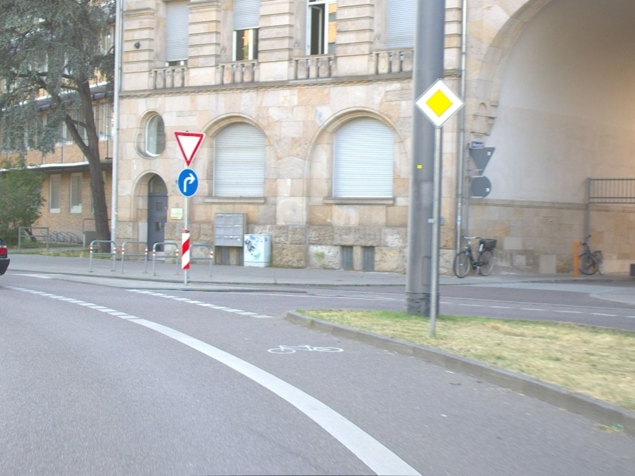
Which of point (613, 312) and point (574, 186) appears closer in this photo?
point (613, 312)

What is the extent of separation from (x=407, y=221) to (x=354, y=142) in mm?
3098

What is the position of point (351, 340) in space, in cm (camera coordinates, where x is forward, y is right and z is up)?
(1653, 42, -124)

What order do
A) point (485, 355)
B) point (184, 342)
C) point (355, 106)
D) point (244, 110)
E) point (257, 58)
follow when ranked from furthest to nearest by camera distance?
point (257, 58), point (244, 110), point (355, 106), point (184, 342), point (485, 355)

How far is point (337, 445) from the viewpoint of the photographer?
29.5 feet

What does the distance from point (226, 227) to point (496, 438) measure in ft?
109

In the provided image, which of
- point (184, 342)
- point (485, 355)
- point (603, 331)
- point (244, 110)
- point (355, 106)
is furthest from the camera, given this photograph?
point (244, 110)

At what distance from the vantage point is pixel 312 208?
131 feet

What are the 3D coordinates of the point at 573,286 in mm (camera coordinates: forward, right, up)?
(33290, 6244, -1192)

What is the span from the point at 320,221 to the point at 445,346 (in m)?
25.0

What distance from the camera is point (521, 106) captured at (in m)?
38.3

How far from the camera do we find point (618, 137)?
4281cm

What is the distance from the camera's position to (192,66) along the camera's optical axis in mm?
43117

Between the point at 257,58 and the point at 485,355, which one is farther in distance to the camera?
the point at 257,58

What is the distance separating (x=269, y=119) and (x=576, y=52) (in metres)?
9.27

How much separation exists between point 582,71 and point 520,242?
5.81 m

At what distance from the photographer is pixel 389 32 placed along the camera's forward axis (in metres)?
38.6

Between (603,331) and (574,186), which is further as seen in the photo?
(574,186)

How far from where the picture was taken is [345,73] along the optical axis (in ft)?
129

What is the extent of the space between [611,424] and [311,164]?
100 feet

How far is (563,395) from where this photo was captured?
1075cm

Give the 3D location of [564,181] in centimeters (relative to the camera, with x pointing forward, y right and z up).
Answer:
(4033, 732, 165)

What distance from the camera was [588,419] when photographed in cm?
1018
